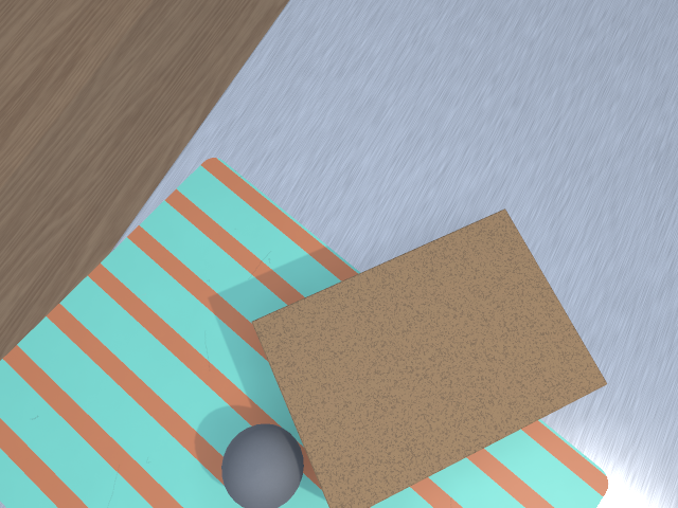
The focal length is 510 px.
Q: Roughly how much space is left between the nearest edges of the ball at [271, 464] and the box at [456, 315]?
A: 0.5 cm
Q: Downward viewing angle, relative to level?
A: 74°
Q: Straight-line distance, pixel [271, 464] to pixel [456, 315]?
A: 15.8 cm
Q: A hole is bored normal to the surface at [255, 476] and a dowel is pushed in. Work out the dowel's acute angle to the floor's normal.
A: 7°
